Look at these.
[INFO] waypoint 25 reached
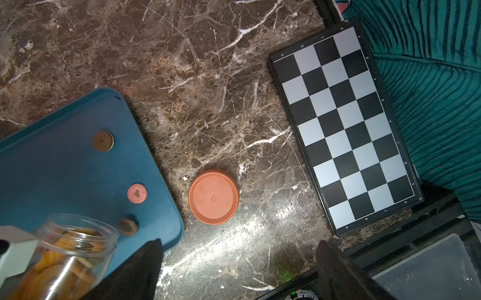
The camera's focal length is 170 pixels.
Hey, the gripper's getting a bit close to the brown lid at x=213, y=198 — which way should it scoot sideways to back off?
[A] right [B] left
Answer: [A]
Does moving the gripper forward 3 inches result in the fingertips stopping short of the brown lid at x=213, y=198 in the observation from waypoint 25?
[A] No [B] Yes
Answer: [B]
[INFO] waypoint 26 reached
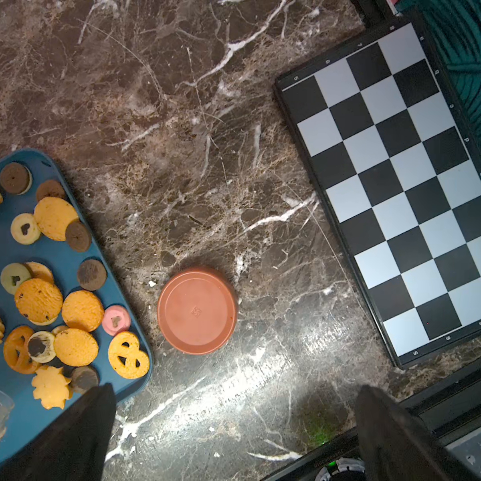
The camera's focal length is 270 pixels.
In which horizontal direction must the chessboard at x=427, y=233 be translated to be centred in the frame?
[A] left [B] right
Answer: [A]
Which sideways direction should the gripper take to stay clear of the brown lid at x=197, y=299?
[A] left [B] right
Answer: [B]
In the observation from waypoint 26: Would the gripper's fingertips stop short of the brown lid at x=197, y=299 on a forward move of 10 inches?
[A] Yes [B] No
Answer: [B]
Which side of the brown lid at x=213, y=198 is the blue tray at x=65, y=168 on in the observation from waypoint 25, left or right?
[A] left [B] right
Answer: [A]
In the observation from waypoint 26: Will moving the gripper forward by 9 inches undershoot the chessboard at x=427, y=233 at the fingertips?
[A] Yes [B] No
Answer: [B]
